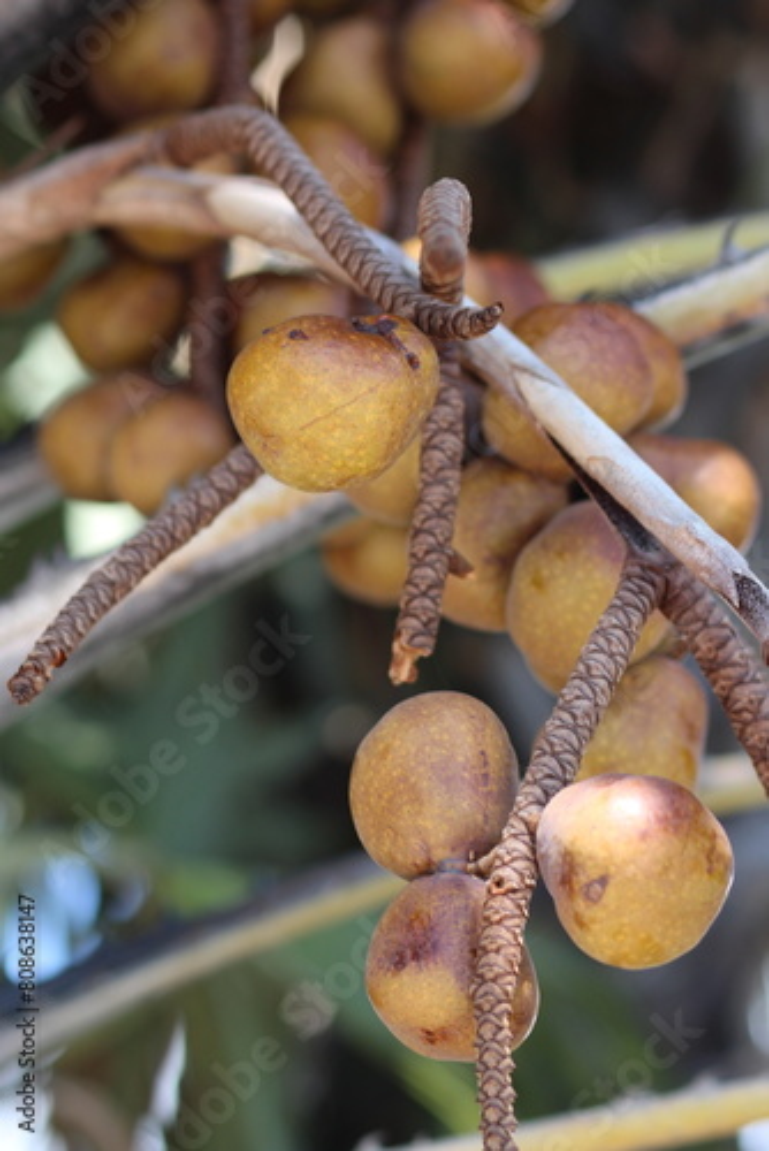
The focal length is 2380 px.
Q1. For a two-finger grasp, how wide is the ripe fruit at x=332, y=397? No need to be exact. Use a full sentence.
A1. The span of the ripe fruit at x=332, y=397 from edge to edge is 4 centimetres.

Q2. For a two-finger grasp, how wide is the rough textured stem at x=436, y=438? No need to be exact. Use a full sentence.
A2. The span of the rough textured stem at x=436, y=438 from edge to edge is 1 centimetre.

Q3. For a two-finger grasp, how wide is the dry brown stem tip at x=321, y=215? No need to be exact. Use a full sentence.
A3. The span of the dry brown stem tip at x=321, y=215 from edge to edge is 1 centimetre.

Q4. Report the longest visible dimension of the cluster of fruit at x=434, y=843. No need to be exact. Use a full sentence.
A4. The estimate for the length of the cluster of fruit at x=434, y=843 is 8 centimetres.

